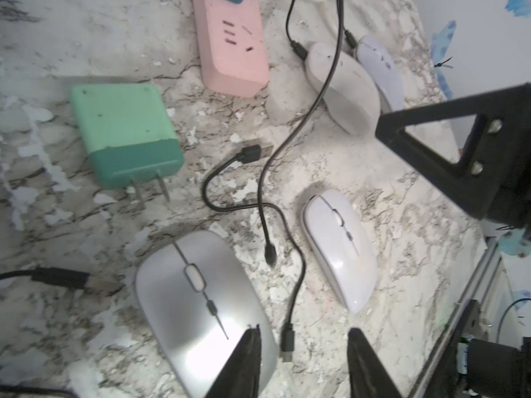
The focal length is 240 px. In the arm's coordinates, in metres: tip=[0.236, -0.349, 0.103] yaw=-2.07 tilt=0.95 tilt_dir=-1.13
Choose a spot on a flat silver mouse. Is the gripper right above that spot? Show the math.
Flat silver mouse: at (204, 309)
Spot straight below the gripper: (229, 313)
Offset right in the picture ≈ -0.014 m
Offset up in the picture ≈ 0.004 m
Picture right, in the arm's axes = (cos(yaw), sin(yaw)) = (cos(-2.07), sin(-2.07)) = (-0.479, -0.878)
Picture up, in the arm's axes = (-sin(yaw), cos(yaw)) = (0.878, -0.479)
Move = offset right · picture right + offset up · picture up = -0.014 · (-0.479, -0.878) + 0.004 · (0.878, -0.479) = (0.010, 0.010) m
Target = tip + move = (0.236, -0.349) + (0.010, 0.010) = (0.246, -0.339) m
Distance to move = √(0.010² + 0.010²) = 0.014 m
Lined up (within 0.02 m)? 0.014 < 0.02, so yes
